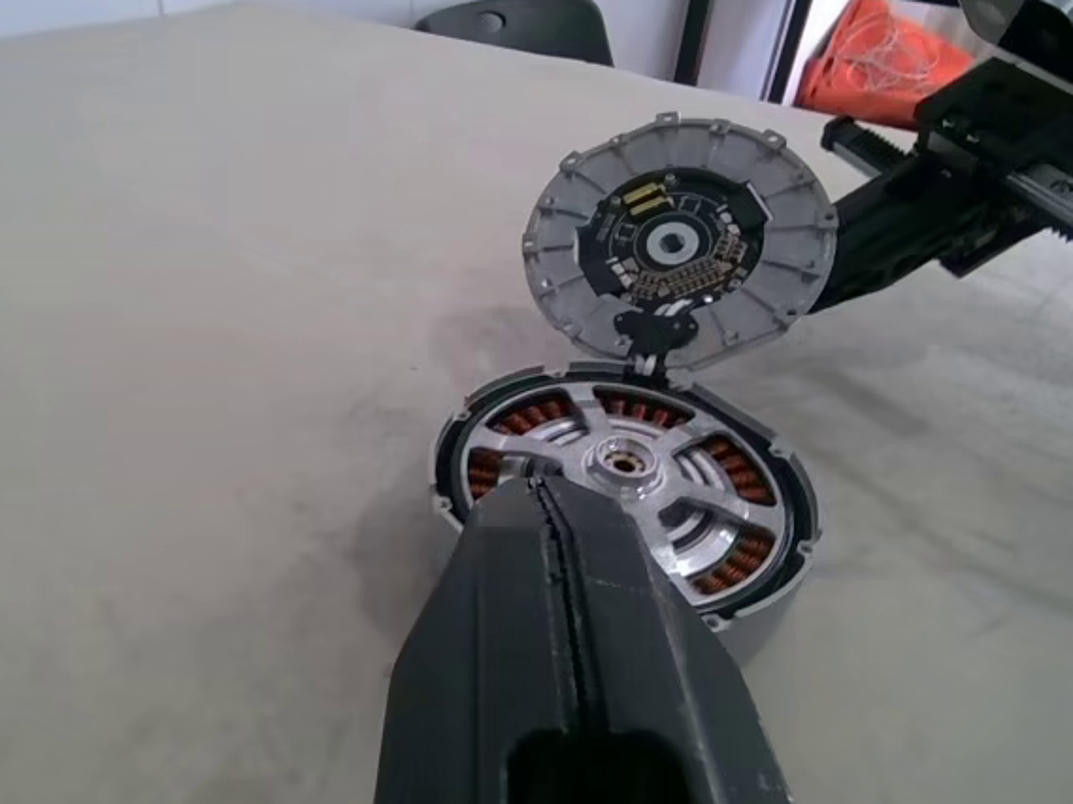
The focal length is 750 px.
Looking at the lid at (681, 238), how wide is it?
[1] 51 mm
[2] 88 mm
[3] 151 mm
2

